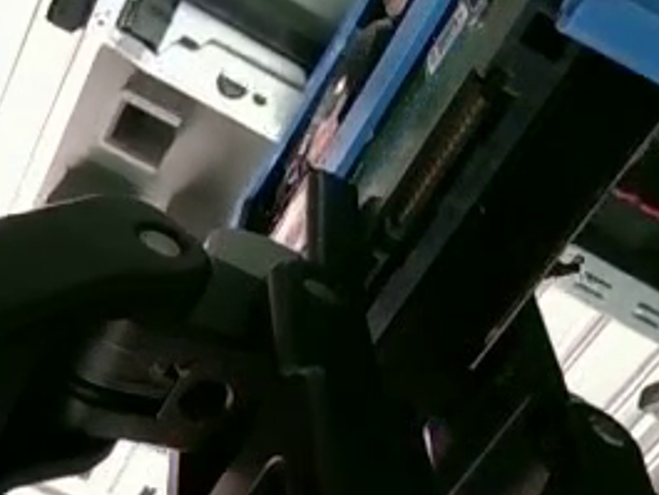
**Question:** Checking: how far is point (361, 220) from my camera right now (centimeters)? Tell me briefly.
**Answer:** Depth: 14.1 cm.

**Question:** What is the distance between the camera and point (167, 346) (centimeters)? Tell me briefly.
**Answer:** It's about 10.4 cm away.

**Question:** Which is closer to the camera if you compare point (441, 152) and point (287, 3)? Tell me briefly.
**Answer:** Point (441, 152) is closer to the camera.

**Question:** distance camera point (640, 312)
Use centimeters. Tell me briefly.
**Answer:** I'd say 32.1 cm.

